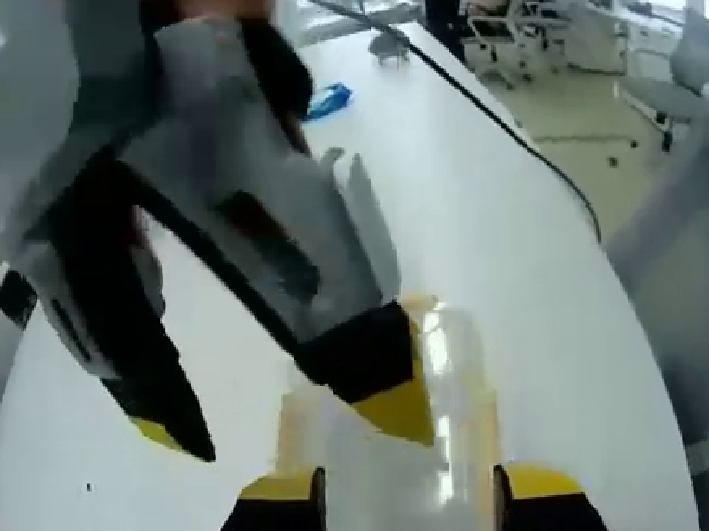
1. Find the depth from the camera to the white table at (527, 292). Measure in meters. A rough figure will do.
0.26 meters
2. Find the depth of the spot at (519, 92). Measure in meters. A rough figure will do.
2.16 meters
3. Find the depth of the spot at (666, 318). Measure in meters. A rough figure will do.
0.21 meters
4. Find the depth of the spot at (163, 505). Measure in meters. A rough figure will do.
0.22 meters
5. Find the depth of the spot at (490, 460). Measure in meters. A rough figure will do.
0.19 meters
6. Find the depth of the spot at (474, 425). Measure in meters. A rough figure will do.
0.21 meters
